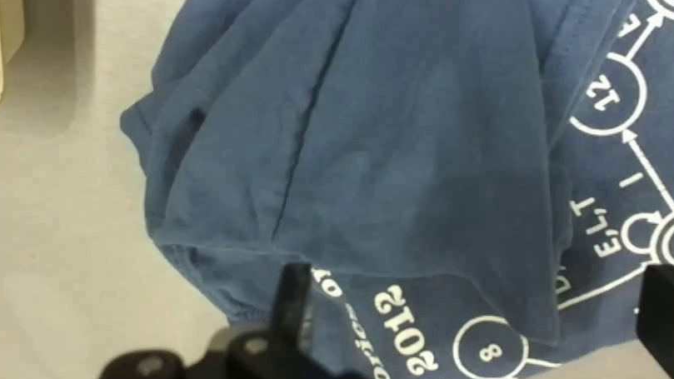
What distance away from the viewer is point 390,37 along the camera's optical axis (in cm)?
22.8

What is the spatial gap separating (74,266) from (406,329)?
0.716 feet

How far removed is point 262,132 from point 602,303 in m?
0.14

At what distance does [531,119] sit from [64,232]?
268 millimetres

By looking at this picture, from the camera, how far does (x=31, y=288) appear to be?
14.81 inches

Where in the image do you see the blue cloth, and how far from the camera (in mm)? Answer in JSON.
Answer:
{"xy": [419, 112], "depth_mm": 226}

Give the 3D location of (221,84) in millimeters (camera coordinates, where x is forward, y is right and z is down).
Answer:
(257, -48, -44)

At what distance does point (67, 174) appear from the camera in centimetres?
33.5

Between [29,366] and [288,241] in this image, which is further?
[29,366]

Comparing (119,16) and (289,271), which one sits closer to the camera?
(289,271)

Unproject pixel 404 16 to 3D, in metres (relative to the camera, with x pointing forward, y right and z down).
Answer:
(0.228, 0.025, -0.064)

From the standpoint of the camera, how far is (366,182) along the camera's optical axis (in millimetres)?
233

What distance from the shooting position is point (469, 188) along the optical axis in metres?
0.22

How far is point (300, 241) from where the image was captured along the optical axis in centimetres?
24.2

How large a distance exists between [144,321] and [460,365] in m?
0.21

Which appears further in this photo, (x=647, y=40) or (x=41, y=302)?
(x=41, y=302)

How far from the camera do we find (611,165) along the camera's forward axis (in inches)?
8.26

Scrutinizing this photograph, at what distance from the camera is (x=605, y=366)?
29.4cm
